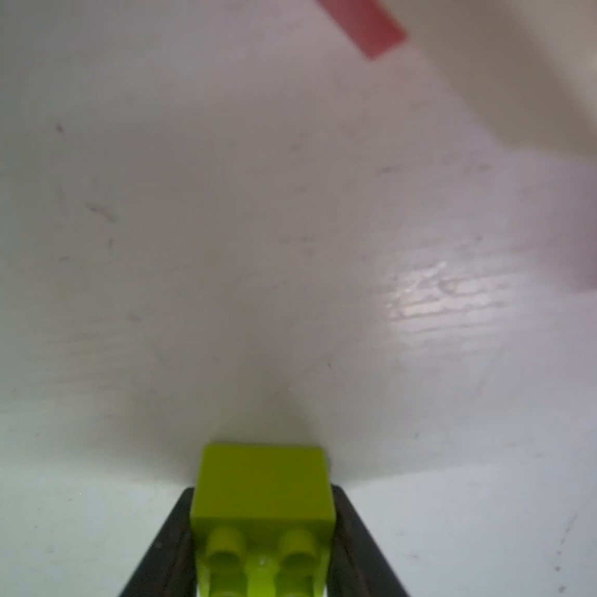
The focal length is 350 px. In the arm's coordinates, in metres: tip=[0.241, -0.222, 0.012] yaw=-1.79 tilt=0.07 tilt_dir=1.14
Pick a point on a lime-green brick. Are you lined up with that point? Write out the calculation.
Lime-green brick: at (261, 508)
Spot straight below the gripper: (265, 504)
Gap right in the picture ≈ 0.000 m
Gap up in the picture ≈ 0.013 m
Picture right, in the arm's axes = (cos(yaw), sin(yaw)) = (cos(-1.79), sin(-1.79)) = (-0.217, -0.976)
Picture up, in the arm's axes = (-sin(yaw), cos(yaw)) = (0.976, -0.217)
Move = gap right × picture right + gap up × picture up = 0.000 × (-0.217, -0.976) + 0.013 × (0.976, -0.217) = (0.013, -0.003) m
Goal = tip + move = (0.241, -0.222) + (0.013, -0.003) = (0.254, -0.225) m
Length of the move = √(0.013² + (-0.003)²) = 0.013 m
Lined up (within 0.02 m)? 0.013 < 0.02, so yes
